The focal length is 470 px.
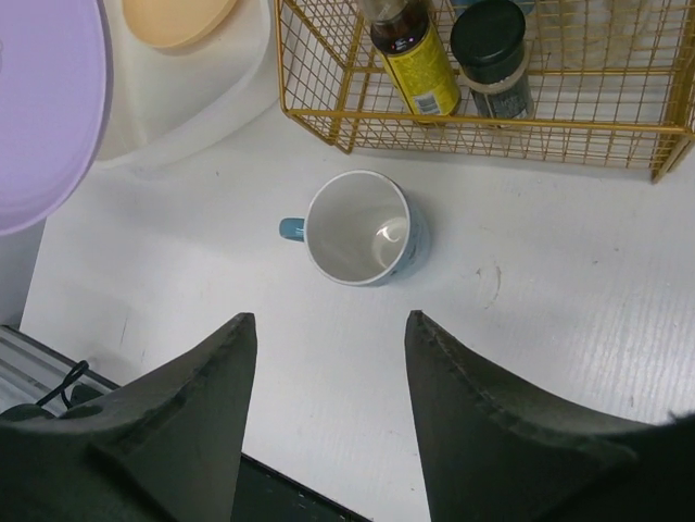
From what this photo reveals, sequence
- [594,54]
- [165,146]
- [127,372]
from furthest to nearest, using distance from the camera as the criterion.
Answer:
[127,372] > [165,146] > [594,54]

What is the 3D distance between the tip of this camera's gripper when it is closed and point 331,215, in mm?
225

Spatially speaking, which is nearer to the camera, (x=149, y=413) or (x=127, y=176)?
(x=149, y=413)

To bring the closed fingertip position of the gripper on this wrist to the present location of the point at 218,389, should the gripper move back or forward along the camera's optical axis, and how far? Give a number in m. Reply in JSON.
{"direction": "back", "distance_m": 0.051}

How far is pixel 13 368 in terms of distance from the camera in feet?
2.115

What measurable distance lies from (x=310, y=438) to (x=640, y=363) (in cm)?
28.2

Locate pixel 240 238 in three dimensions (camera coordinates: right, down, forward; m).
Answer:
(-0.115, -0.024, 0.499)

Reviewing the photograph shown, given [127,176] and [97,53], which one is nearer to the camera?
[97,53]

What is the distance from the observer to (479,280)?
15.39 inches

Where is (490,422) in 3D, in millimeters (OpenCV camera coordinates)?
(22, 24, 71)

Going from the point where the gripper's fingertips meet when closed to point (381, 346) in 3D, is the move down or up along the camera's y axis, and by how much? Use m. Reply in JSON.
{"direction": "down", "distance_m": 0.057}

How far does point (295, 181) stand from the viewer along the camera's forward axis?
18.75 inches

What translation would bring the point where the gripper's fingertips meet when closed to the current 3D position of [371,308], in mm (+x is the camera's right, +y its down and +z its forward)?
(27, 24, 278)

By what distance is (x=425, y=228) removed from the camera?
0.365m

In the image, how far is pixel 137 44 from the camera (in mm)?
600

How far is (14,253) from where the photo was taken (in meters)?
0.661

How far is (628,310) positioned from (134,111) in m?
0.577

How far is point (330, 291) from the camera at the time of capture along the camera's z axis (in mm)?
447

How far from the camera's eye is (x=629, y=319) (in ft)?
1.125

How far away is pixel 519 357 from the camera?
0.371 meters

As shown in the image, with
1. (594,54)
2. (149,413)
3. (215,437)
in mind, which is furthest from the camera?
(594,54)

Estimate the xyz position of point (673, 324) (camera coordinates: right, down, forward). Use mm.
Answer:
(228, 45, 331)

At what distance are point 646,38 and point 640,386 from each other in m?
0.255

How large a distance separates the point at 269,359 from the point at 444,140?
0.873 feet

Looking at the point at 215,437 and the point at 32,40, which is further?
the point at 32,40

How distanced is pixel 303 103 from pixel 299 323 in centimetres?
23.1

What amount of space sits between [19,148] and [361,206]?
0.235 meters
